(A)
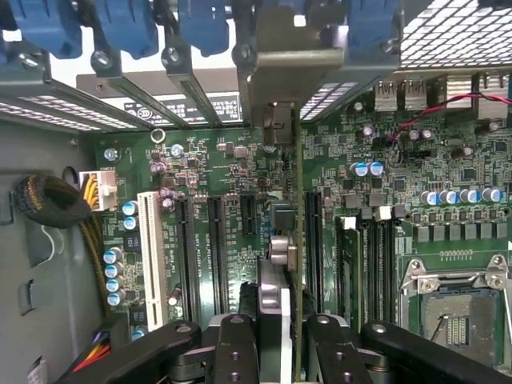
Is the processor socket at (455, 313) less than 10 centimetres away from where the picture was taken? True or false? false
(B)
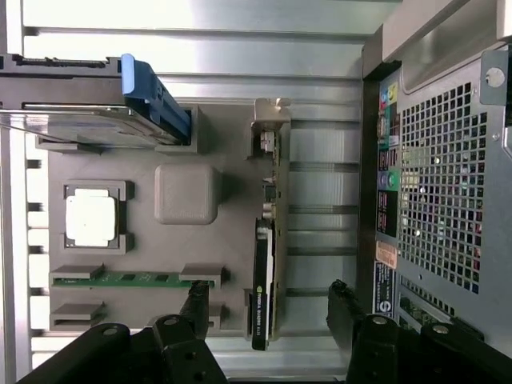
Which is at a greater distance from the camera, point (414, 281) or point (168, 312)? point (168, 312)
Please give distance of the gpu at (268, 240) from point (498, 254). roughly 12.7 centimetres
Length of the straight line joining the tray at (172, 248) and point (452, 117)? roughly 23.9 centimetres
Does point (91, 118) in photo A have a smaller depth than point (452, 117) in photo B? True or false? true
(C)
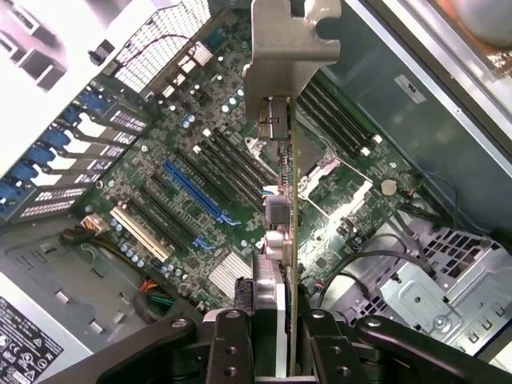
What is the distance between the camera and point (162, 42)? roughly 28.9 centimetres
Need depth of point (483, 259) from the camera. roughly 31.2 centimetres
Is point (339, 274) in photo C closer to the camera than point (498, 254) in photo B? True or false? false
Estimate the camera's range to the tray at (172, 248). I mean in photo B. roughly 29.0 centimetres
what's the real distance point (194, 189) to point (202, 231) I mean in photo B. roughly 14.7 centimetres
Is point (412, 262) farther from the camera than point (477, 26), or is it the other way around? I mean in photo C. point (477, 26)
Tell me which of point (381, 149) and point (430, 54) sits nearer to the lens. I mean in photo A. point (430, 54)
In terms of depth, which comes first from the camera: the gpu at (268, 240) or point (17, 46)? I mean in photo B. the gpu at (268, 240)
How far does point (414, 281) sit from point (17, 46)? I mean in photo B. roughly 38.9 centimetres
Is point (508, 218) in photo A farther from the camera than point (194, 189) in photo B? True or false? true
